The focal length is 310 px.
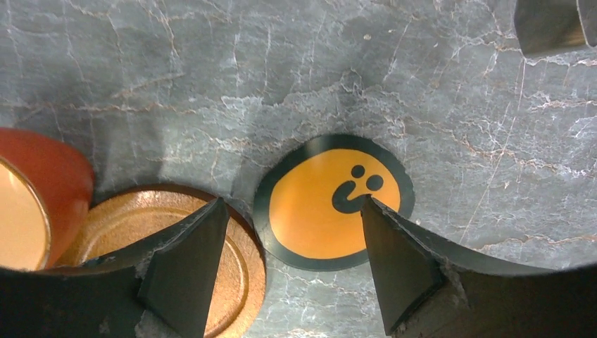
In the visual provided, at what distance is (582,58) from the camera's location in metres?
0.16

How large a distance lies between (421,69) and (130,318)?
0.16 meters

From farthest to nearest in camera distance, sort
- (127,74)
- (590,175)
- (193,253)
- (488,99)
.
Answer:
1. (590,175)
2. (488,99)
3. (127,74)
4. (193,253)

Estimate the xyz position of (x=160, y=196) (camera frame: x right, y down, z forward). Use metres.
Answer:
(-0.068, 0.013, 0.151)

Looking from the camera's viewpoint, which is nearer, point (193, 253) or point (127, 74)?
point (193, 253)

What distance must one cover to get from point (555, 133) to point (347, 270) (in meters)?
0.14

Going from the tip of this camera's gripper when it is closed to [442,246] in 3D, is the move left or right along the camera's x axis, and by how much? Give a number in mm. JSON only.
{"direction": "right", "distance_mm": 43}

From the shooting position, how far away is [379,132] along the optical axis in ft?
0.54

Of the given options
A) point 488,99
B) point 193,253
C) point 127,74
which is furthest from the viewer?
point 488,99

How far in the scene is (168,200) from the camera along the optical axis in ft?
0.50

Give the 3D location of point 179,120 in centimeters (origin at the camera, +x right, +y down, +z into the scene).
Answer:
(-5.9, -2.4, 15.1)

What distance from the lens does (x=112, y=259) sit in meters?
0.08

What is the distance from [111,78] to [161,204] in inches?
2.53

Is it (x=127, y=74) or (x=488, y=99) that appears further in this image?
(x=488, y=99)

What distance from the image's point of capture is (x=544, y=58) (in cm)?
16.1

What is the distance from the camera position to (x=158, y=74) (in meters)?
0.14

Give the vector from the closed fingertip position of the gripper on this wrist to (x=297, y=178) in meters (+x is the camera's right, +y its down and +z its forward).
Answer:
(0.002, -0.012, 0.015)

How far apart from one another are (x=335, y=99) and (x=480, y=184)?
102 mm

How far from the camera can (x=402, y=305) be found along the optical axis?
9.4cm

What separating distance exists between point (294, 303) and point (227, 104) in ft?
0.42

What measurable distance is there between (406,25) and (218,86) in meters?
0.10

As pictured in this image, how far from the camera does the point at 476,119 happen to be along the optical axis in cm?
16.6

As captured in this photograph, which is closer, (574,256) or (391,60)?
(391,60)

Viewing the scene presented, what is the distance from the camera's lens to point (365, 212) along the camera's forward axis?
0.15 metres

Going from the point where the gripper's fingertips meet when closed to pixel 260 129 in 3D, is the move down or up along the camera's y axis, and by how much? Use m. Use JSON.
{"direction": "up", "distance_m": 0.038}

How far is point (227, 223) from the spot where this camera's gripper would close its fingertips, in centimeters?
3.6

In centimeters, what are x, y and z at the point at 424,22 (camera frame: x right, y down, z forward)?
(6.3, -7.3, 14.9)
